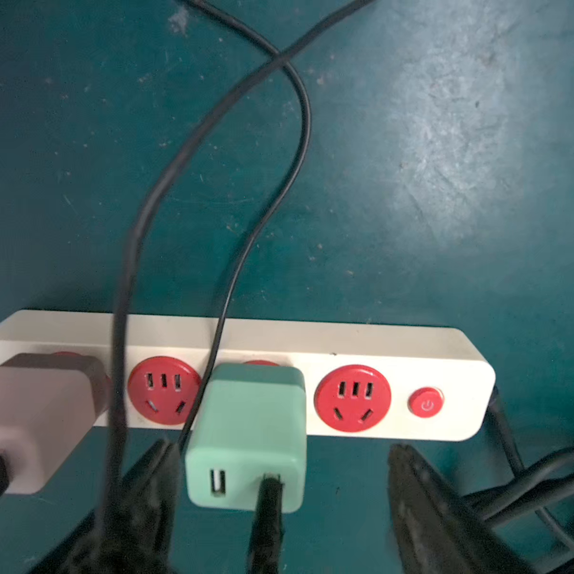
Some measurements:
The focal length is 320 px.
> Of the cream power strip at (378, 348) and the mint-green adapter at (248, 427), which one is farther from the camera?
cream power strip
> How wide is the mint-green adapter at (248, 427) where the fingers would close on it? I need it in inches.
1.5
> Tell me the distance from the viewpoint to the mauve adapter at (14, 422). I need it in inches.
4.1
